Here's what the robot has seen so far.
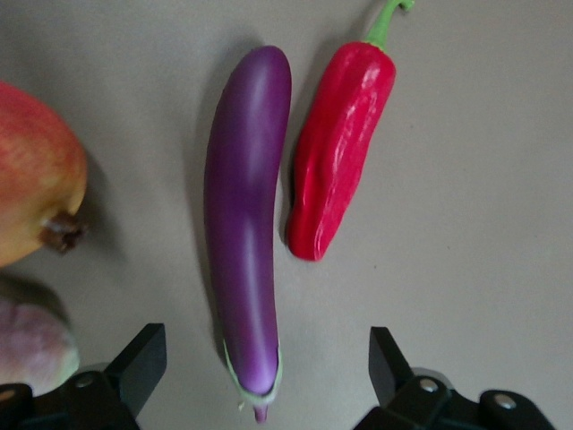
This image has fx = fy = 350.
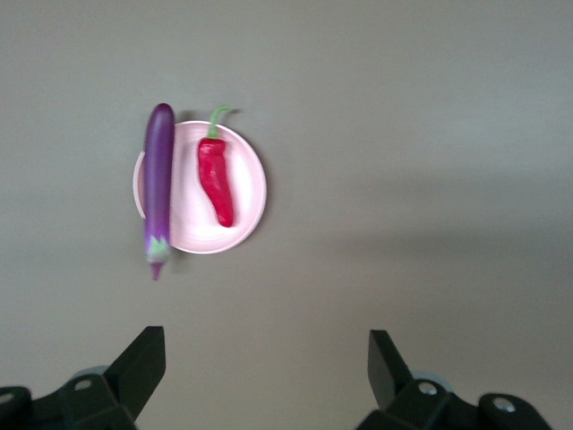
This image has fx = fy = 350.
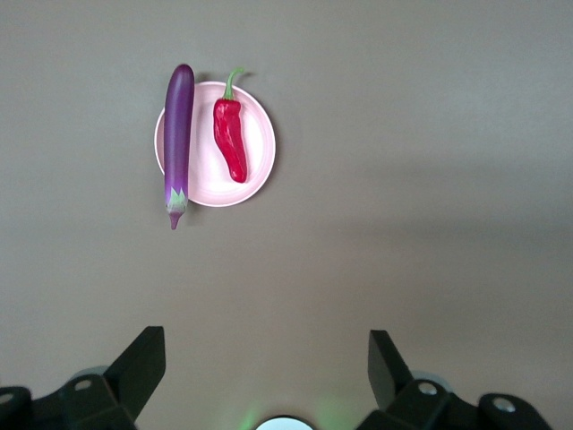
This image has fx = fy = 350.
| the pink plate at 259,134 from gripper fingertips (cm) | 45.0 |
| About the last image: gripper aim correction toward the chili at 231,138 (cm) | left by 8.1 and up by 15.4 |
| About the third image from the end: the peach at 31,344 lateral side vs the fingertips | left |
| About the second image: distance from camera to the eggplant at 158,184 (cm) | 47.8 |
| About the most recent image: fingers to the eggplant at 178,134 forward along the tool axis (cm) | 37.0 |
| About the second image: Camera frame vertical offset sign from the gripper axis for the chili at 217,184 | up |
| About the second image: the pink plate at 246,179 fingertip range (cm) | 38.3 |
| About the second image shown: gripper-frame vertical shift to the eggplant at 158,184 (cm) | up by 8.1 |
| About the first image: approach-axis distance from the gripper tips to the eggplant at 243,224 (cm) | 3.1 |
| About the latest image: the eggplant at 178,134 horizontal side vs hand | left |
